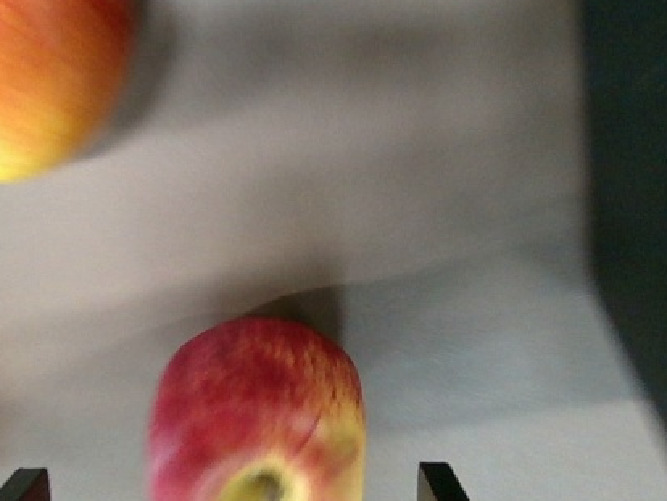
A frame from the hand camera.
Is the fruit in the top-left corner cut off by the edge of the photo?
Yes, it is.
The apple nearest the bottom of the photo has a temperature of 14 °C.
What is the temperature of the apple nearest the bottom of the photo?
14 °C
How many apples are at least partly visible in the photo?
There are two apples.
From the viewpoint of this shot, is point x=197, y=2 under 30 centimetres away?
yes
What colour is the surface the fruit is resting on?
Greyish white
